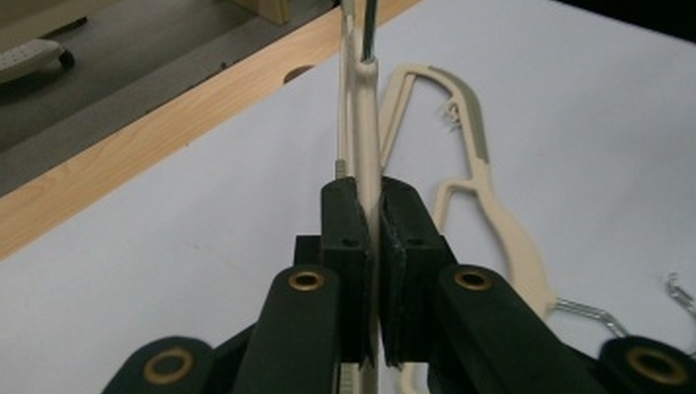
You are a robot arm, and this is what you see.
(1) Which has the lower depth value, point (598, 98) or point (465, 202)?
Solution: Point (465, 202) sits closer.
(2) Along the viewing direction, how far away is point (112, 63)? In millimeters, please. A rough figure will do.
Solution: It's 1544 millimetres away.
(3) what is distance of point (596, 165) to the camera
In millimeters, please. A rough figure will do.
Solution: Maybe 319 millimetres.
(4) From point (426, 195), how far is point (596, 165)? In millimeters, please. A rough figure will do.
Solution: Approximately 127 millimetres.
(5) Quick one: depth of point (447, 195)? In millimeters, please. A rough figure will do.
Solution: It's roughly 309 millimetres from the lens.
(6) How far does the camera sit from point (536, 259)? In millimeters, please. A rough figure will do.
Solution: 271 millimetres or so.
(7) Camera distance of point (426, 195)? In millimeters, please. A rough figure will do.
Solution: Close to 311 millimetres.
